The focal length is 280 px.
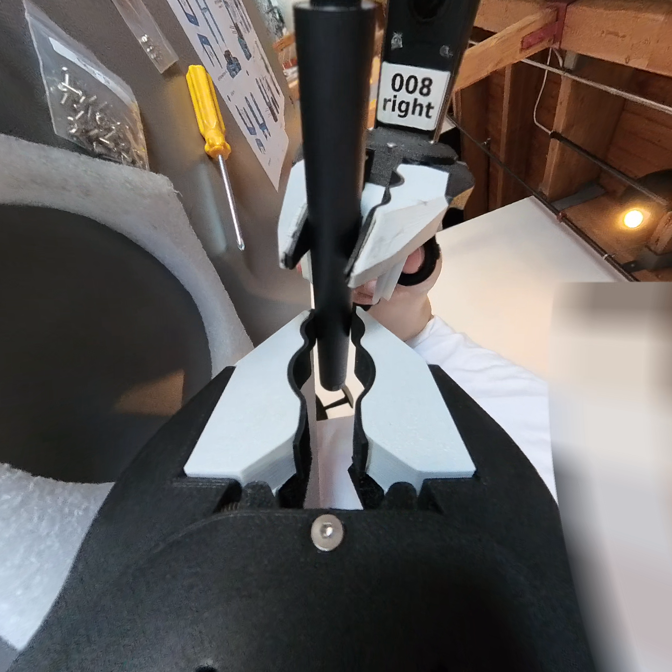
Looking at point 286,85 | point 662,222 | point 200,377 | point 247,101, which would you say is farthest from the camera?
point 662,222

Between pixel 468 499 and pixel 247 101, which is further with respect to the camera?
pixel 247 101

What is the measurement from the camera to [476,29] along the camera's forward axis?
3.47 meters

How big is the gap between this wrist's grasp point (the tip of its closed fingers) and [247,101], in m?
0.32

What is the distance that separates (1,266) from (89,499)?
67 mm

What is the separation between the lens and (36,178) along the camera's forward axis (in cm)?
8.0

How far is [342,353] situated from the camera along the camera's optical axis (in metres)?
0.14

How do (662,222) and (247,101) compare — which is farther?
(662,222)

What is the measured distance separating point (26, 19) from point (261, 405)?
0.542ft

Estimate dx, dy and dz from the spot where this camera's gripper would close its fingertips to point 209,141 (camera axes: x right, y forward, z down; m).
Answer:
(-0.088, 0.045, -0.122)

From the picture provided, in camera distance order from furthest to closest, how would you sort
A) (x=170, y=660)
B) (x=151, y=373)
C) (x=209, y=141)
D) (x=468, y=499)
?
(x=209, y=141)
(x=151, y=373)
(x=468, y=499)
(x=170, y=660)

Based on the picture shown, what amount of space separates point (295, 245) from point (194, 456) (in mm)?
64

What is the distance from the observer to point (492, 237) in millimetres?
2874

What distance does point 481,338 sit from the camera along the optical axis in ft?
7.71

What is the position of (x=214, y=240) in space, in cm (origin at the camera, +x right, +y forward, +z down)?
(-7.7, 17.9, -6.0)

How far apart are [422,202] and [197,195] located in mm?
142

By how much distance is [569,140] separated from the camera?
93.90 inches

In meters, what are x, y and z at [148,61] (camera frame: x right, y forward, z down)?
(-0.114, 0.171, -0.167)

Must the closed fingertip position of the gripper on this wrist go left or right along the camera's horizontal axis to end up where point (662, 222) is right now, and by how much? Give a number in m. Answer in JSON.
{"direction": "right", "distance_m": 2.222}

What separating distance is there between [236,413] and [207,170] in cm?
19.4

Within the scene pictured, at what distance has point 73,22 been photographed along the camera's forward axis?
125 mm

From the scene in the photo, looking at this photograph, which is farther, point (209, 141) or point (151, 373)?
point (209, 141)

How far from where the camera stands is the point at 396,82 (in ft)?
0.55

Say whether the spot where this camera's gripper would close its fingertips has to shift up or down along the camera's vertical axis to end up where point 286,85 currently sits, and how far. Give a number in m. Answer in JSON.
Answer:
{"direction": "up", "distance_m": 0.587}

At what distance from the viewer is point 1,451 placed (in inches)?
2.59

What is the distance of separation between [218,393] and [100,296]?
0.190 ft

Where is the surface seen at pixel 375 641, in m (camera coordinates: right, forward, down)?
(0.005, 0.039, 0.042)
